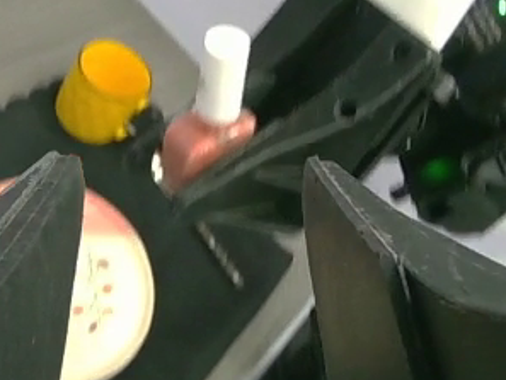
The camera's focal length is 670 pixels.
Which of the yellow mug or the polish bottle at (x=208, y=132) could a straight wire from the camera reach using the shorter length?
the polish bottle

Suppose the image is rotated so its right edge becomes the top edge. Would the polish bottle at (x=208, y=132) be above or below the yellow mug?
above

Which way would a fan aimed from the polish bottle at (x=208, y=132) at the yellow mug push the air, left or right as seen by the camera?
left

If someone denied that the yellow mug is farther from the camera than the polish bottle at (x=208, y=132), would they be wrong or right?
wrong

